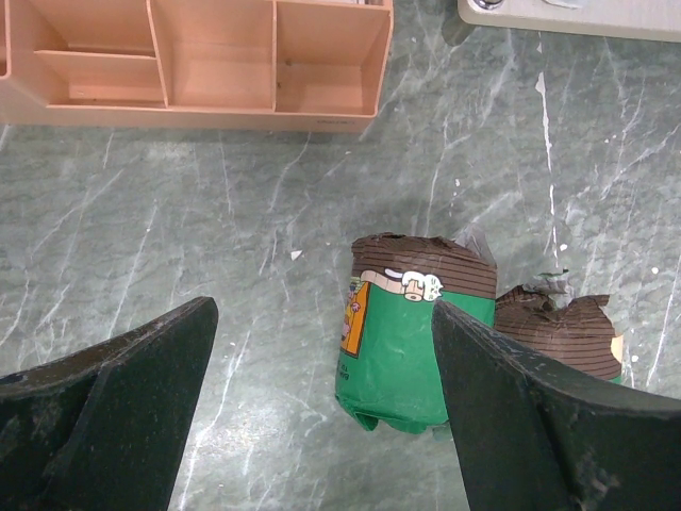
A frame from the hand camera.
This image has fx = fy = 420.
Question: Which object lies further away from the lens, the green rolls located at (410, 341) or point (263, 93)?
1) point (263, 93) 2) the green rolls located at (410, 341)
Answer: 1

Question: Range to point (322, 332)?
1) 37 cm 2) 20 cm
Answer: 1

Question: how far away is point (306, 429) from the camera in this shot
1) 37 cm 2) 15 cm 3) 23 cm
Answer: 1

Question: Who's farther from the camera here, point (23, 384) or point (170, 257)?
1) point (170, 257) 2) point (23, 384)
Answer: 1

